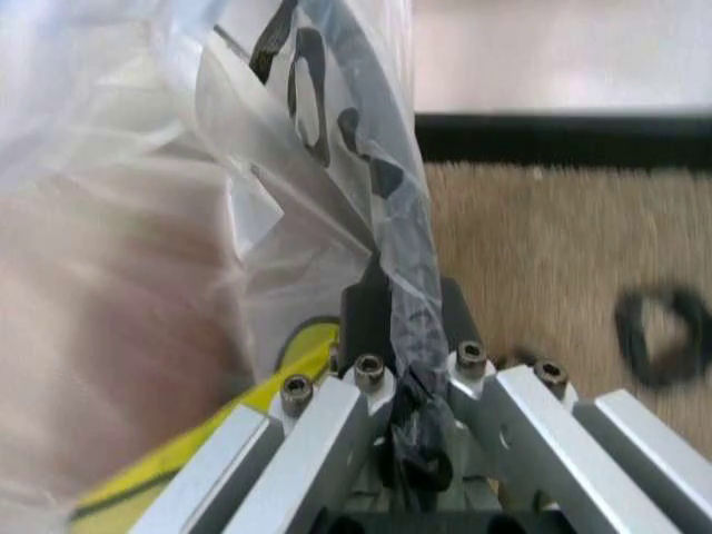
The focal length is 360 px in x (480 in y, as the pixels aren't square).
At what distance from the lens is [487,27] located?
277 millimetres

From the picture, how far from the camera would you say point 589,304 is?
0.892 feet

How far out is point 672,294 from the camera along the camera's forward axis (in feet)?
0.835

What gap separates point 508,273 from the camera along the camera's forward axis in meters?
0.301

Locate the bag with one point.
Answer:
(384, 213)

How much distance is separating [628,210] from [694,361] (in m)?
0.090

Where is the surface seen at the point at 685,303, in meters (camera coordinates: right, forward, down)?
(0.234, 0.251, 0.017)

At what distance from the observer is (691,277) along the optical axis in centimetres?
25.3

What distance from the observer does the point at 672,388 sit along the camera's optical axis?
242 millimetres

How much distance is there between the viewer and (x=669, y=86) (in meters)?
0.258

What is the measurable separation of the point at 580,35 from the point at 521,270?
13.6 cm

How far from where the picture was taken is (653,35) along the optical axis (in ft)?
0.799

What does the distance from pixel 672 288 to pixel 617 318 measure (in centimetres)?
3.8

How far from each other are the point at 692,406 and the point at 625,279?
72 mm

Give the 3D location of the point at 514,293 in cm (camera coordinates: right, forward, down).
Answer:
(13.1, 29.3, 1.4)
